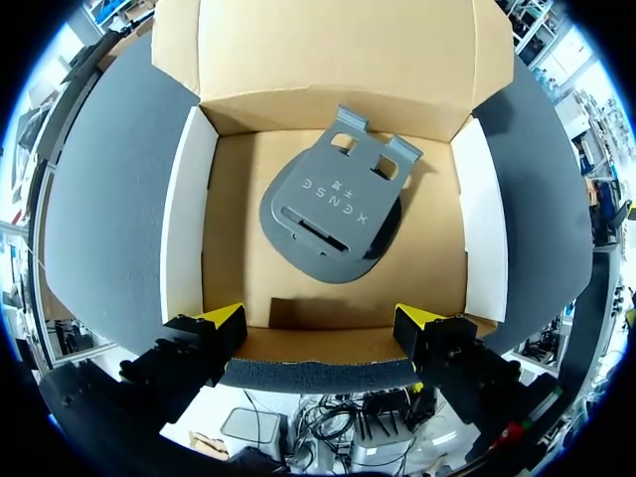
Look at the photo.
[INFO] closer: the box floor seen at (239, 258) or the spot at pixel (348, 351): the spot at pixel (348, 351)
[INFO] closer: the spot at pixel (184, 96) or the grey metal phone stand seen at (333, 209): the grey metal phone stand seen at (333, 209)
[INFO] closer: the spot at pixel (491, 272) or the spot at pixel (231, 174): the spot at pixel (491, 272)
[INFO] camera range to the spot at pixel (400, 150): 111 mm
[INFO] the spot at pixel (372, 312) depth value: 117 mm
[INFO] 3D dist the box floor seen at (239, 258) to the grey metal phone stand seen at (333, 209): 64 mm
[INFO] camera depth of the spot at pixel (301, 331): 114 mm
